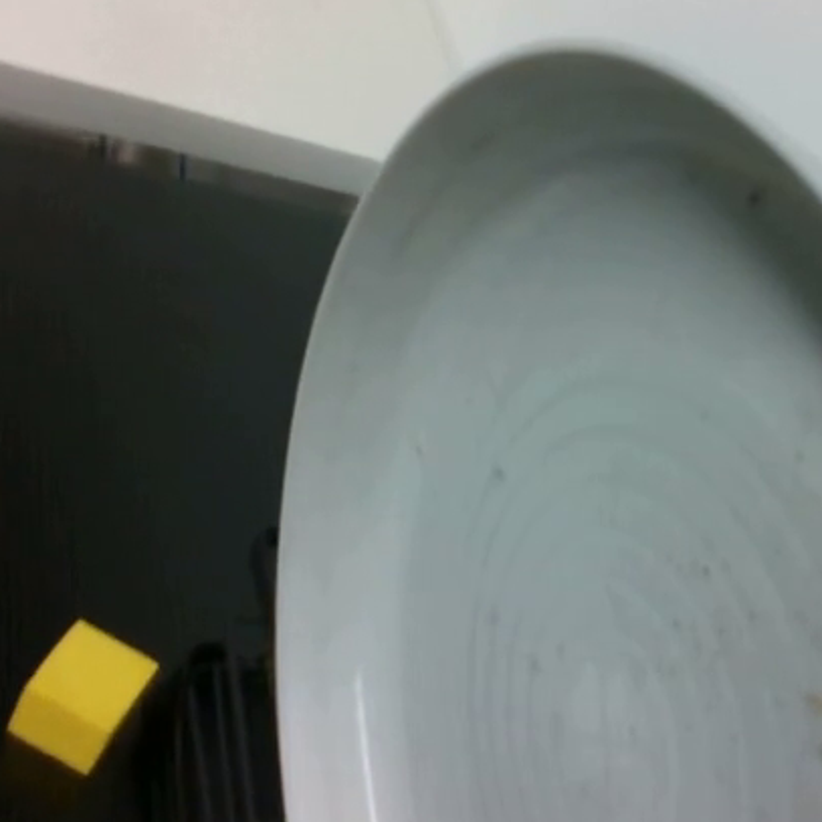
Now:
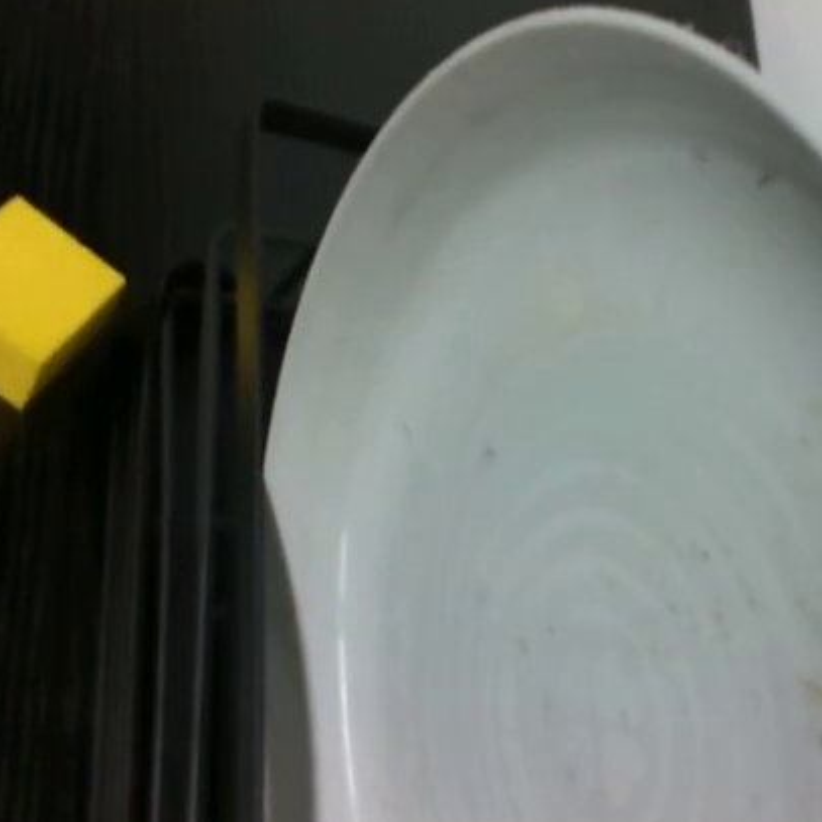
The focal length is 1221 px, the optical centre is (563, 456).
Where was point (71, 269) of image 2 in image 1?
[122, 662]
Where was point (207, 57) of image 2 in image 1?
[184, 504]
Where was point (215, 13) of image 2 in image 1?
[185, 473]
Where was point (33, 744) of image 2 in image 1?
out of view
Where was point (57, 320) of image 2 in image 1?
[116, 699]
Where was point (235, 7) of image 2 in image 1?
[198, 466]
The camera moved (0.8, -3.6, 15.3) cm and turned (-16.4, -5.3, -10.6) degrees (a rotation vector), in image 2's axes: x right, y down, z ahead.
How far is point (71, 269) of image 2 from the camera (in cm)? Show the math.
Same point in image 1: (122, 662)
Lens distortion: small
Without the rotation = (122, 662) rotated by (16.4, 5.3, 10.6) degrees = (248, 238)
Shift in x = 248 − 71 = 177 px
Pixels from centre = 248 − 563 = -315 px
Depth = (focal length × move right − pixels from centre × move ahead) / shift = (1221 × 0.8 − (-315) × 15.3) / 177 = (976.8 − (-4819.5)) / 177 = 5796.3 / 177 = 32.7 cm
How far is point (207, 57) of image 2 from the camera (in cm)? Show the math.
Same point in image 1: (184, 504)
Lens distortion: small
Without the rotation = (184, 504) rotated by (16.4, 5.3, 10.6) degrees = (323, 91)
Shift in x = 323 − 207 = 116 px
Pixels from centre = 323 − 563 = -240 px
Depth = (focal length × move right − pixels from centre × move ahead) / shift = (1221 × 0.8 − (-240) × 15.3) / 116 = (976.8 − (-3672)) / 116 = 4648.8 / 116 = 40.1 cm
